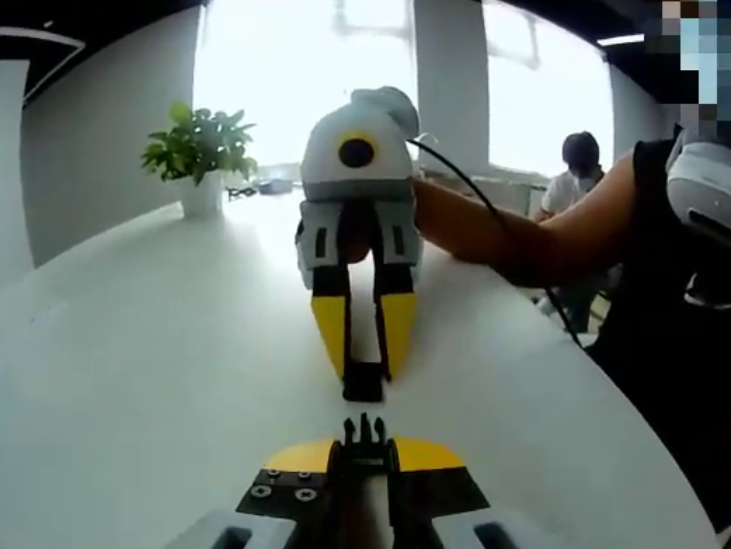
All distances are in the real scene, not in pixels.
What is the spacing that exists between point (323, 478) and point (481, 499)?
0.153 feet

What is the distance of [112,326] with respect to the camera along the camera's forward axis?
21.0cm

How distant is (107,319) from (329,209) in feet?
0.857

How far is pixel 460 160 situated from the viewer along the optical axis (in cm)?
214.7

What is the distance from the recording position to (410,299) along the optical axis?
0.175 meters

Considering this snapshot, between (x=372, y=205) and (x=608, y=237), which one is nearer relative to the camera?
(x=372, y=205)

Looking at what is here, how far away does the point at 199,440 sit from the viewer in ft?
0.382

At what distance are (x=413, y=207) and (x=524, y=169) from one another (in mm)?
2578

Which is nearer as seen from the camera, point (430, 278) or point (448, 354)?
point (448, 354)

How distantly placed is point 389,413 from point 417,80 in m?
2.378

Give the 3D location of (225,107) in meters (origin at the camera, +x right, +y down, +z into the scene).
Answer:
(-1.062, -1.326, 1.860)

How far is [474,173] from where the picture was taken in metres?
2.189

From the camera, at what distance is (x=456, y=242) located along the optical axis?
32.6 cm

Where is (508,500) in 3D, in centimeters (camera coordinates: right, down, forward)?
(6.2, 9.3, 8.8)

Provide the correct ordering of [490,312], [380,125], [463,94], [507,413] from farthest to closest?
[463,94] > [490,312] > [380,125] > [507,413]

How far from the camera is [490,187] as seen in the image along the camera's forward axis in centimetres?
205.1

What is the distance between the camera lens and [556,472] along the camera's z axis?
0.095 metres

